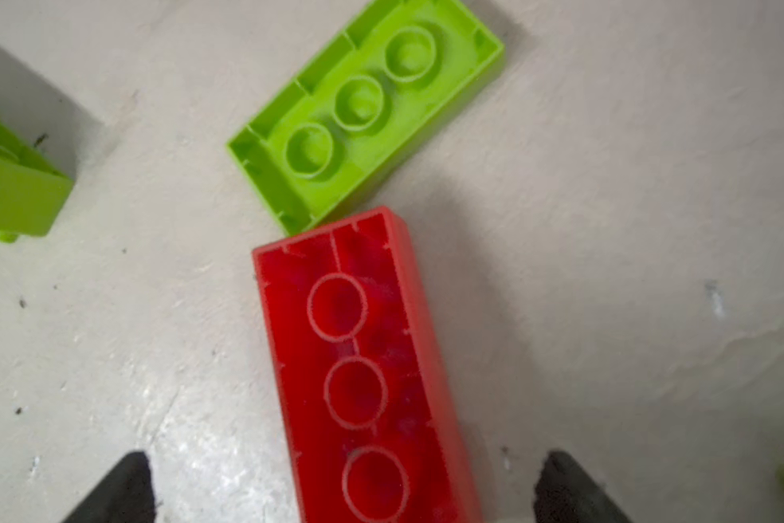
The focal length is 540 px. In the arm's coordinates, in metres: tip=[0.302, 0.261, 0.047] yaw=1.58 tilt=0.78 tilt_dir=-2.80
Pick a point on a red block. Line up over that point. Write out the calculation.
Red block: at (373, 432)
Spot straight below the gripper: (354, 483)
Offset right in the image ≈ 0.003 m
Offset up in the image ≈ 0.008 m
Image right, in the arm's axes = (cos(yaw), sin(yaw)) = (cos(1.58), sin(1.58)) = (-0.009, 1.000)
Image up, in the arm's axes = (-sin(yaw), cos(yaw)) = (-1.000, -0.009)
Move = offset right × image right + offset up × image up = 0.003 × (-0.009, 1.000) + 0.008 × (-1.000, -0.009) = (-0.008, 0.003) m
New position = tip + move = (0.302, 0.261) + (-0.008, 0.003) = (0.294, 0.264) m
Length of the move = √((-0.008)² + 0.003²) = 0.009 m
Lined up to begin with (within 0.02 m)? 0.009 < 0.02, so yes
